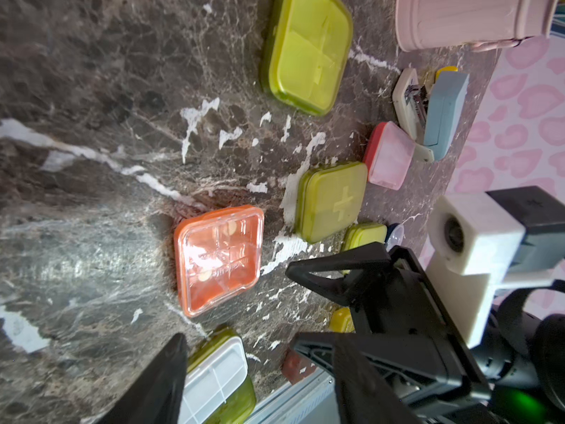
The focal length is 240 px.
Input: distance camera pixel (88, 224)
(Unit: meters)
Output: 0.116
Input: how far between pixel (524, 126) and pixel (312, 276)
(Unit: meters)
Output: 0.775
Input: Where along the depth axis is pixel (312, 276), counting from the camera in meters?
Output: 0.203
Input: the depth at pixel (75, 149) in meters?
Output: 0.103
Input: quick q: pixel (457, 50) farther from cam than pixel (436, 357)?
Output: yes
Input: I'm checking: pixel (524, 126) further than 0.4 m from the camera?
Output: yes
